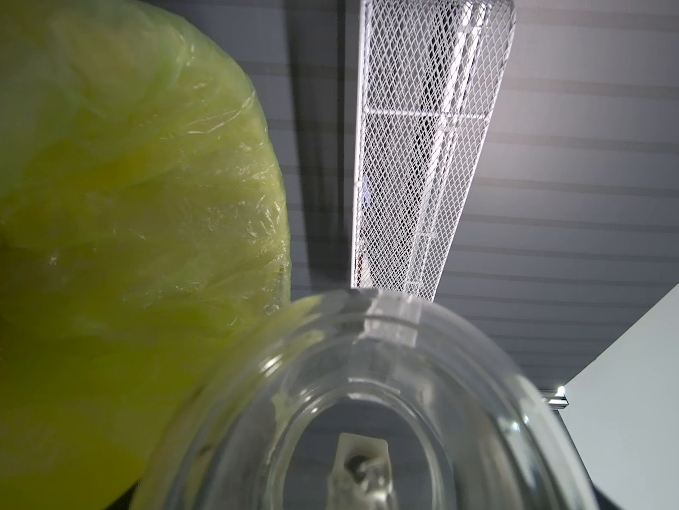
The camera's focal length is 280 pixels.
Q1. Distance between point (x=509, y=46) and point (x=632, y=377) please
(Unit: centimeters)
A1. 70.6 cm

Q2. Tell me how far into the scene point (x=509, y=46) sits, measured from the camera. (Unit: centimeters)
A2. 18.6 cm

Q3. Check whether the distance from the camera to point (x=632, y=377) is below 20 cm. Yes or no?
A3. No

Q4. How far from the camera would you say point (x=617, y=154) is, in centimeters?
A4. 34.3 cm

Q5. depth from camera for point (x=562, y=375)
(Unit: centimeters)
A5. 68.4 cm

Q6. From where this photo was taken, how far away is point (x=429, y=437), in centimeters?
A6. 11.6 cm

